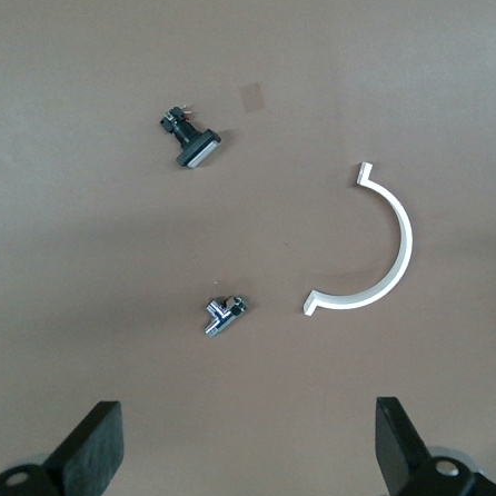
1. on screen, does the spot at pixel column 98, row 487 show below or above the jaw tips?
Below.
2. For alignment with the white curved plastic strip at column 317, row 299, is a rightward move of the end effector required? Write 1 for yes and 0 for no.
1
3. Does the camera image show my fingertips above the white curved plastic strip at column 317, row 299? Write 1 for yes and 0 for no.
0.
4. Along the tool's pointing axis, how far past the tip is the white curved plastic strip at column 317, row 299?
0.356 m.
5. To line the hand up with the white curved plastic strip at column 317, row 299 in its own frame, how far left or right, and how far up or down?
0.057 m right; 0.034 m down.
